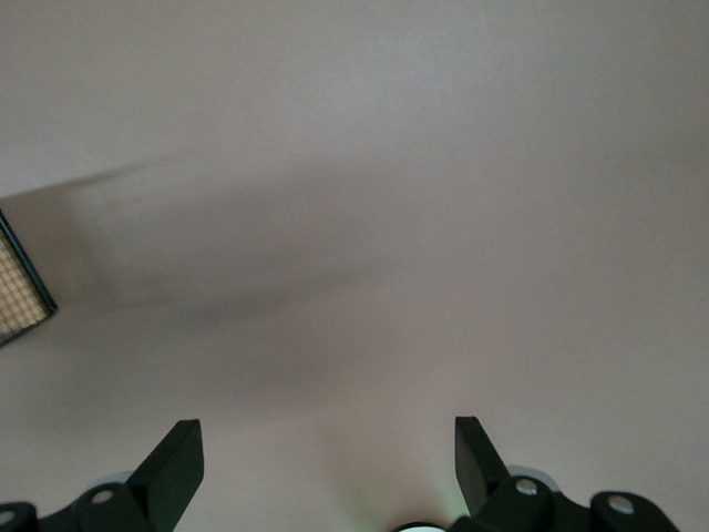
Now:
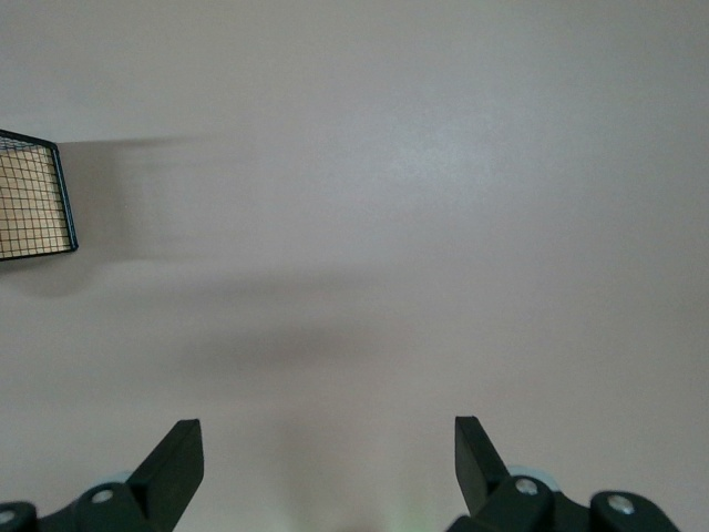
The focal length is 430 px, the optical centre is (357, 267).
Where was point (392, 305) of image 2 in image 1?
[411, 298]
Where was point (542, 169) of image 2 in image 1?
[555, 117]
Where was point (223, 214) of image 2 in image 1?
[206, 240]
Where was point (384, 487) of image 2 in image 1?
[434, 469]
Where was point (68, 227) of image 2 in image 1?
[38, 290]
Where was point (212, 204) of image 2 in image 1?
[190, 232]
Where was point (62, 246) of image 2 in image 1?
[39, 314]
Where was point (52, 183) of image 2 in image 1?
[5, 248]
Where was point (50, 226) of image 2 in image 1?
[18, 299]
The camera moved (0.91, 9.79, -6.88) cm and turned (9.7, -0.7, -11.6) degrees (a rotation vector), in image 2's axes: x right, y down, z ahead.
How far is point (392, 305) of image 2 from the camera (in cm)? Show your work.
In image 1: (411, 298)
Lens distortion: small
With the camera's turn undone = (411, 298) rotated by (-9.7, 0.7, 11.6) degrees = (403, 384)
Shift in y = 384 - 305 = 79 px
Pixels from centre = 384 - 267 = 117 px
Depth = (focal length × move down - pixels from centre × move ahead) / shift = (430 × 9.79 - 117 × (-6.88)) / 79 = (4209.7 - (-804.96)) / 79 = 5014.66 / 79 = 63.5 cm
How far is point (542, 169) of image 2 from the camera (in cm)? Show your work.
In image 1: (555, 117)
Lens distortion: small
With the camera's turn undone = (555, 117) rotated by (-9.7, 0.7, 11.6) degrees = (572, 235)
Shift in y = 235 - 169 = 66 px
Pixels from centre = 235 - 267 = -32 px
Depth = (focal length × move down - pixels from centre × move ahead) / shift = (430 × 9.79 - (-32) × (-6.88)) / 66 = (4209.7 - 220.16) / 66 = 3989.54 / 66 = 60.4 cm
